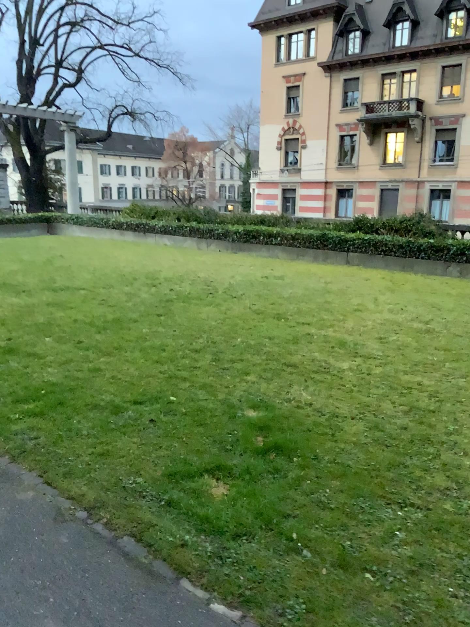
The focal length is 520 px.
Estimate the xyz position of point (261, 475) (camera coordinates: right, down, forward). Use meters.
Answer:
(0.15, 0.91, 2.81)

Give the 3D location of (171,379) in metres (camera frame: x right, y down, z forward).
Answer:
(-0.51, 0.59, 4.24)

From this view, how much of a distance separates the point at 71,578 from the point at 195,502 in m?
0.69

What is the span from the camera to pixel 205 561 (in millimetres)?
2168

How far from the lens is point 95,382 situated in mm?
4160

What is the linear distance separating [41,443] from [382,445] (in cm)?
207

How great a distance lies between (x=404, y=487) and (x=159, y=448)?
1.40 m

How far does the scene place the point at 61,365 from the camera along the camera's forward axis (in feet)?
14.9

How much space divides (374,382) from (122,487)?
227 cm

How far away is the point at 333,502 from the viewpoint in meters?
2.57

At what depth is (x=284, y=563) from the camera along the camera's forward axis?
2.14 meters

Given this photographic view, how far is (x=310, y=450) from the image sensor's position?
3068 mm

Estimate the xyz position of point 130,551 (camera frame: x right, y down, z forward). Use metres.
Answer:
(-0.45, 1.05, 2.23)

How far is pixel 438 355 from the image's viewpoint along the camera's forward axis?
4859 mm

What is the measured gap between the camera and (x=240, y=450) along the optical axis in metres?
3.07

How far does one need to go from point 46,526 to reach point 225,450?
107 cm

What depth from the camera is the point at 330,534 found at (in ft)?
7.67
